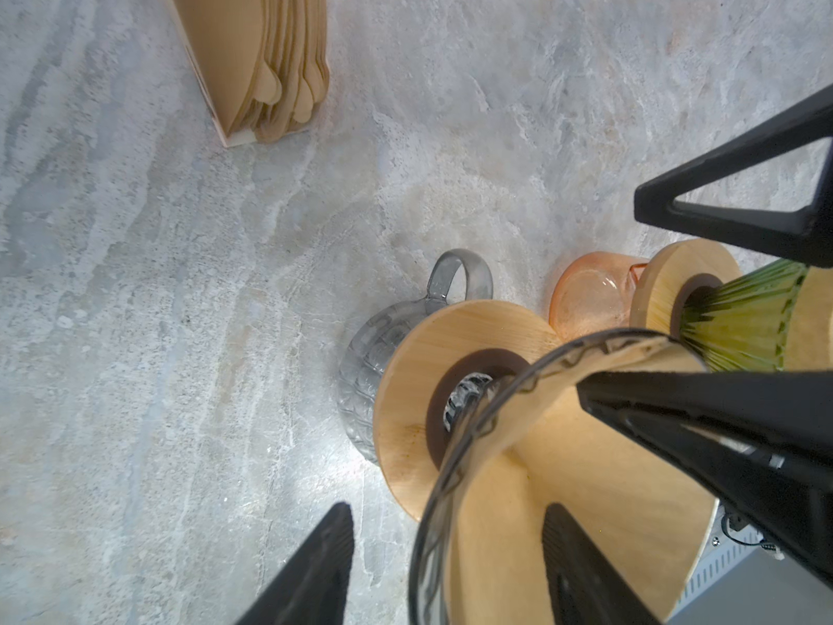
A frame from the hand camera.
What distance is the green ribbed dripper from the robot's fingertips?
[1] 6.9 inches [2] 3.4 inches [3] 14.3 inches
1
